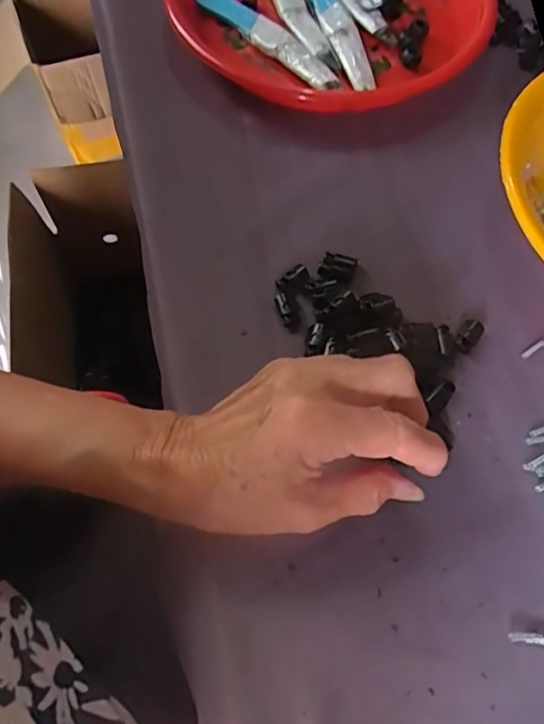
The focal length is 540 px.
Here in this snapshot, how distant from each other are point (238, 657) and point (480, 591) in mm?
121

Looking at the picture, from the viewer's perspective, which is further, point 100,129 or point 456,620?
point 100,129

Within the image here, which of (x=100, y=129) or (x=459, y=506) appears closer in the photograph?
(x=459, y=506)

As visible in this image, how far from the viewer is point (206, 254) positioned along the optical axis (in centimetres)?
34.3

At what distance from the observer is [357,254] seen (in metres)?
0.344

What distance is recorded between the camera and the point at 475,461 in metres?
0.295

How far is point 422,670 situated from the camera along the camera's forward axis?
0.256 m

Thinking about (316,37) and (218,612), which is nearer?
(218,612)

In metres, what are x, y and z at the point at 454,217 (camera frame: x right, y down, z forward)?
(0.125, -0.099, 0.361)

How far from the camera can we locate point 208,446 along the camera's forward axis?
24.1cm

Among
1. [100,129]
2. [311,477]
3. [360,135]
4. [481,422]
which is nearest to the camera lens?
[311,477]

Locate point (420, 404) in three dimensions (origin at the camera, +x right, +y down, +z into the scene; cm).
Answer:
(6.8, 1.9, 24.6)

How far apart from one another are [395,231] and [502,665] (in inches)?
9.79

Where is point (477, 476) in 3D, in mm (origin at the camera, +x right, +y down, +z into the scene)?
(110, 61, 292)

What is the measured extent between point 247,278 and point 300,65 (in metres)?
0.189

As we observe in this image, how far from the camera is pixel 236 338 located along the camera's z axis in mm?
324

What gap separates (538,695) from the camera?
0.827ft

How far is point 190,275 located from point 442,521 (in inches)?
8.07

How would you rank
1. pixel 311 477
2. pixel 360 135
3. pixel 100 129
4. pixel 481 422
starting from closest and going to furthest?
pixel 311 477 < pixel 481 422 < pixel 360 135 < pixel 100 129

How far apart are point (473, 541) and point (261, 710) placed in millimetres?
129

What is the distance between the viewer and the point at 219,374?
329mm

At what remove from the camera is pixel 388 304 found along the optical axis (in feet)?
1.042

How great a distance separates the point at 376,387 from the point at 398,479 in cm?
4.8
